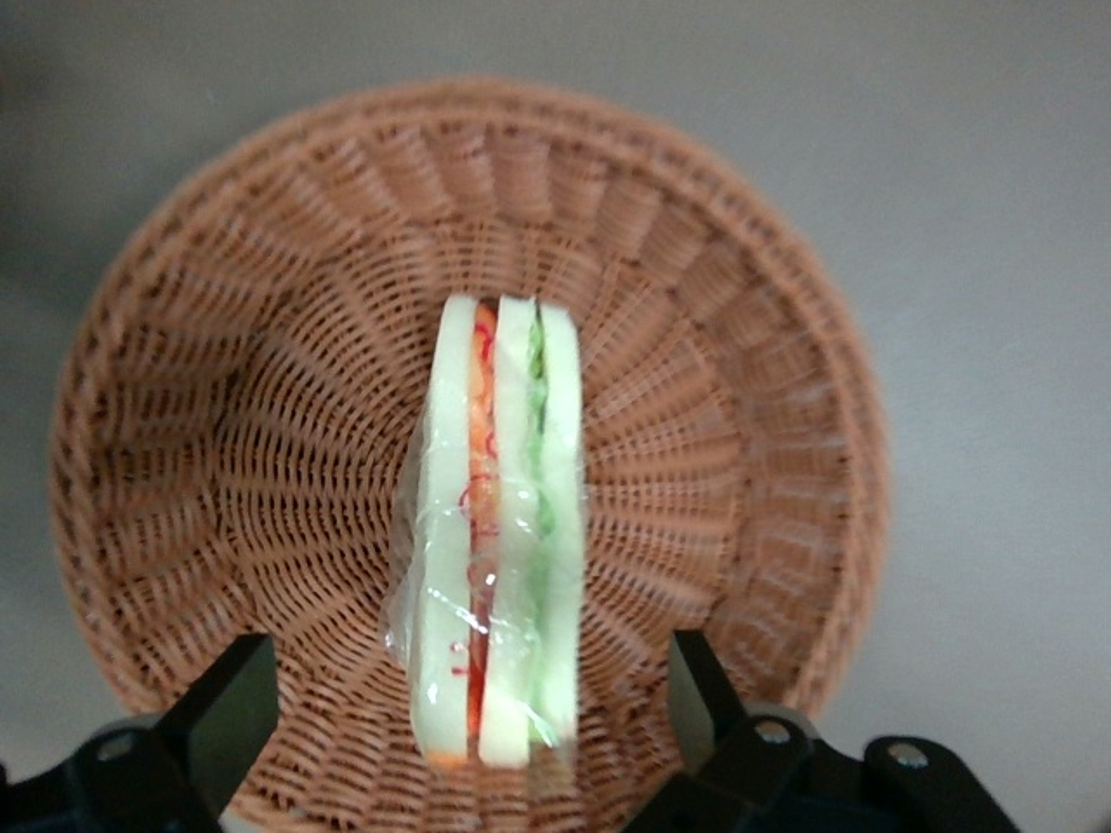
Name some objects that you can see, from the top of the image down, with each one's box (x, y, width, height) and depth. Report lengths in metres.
brown wicker basket: [52, 82, 835, 749], 0.269 m
wrapped sandwich: [392, 297, 193, 470], 0.200 m

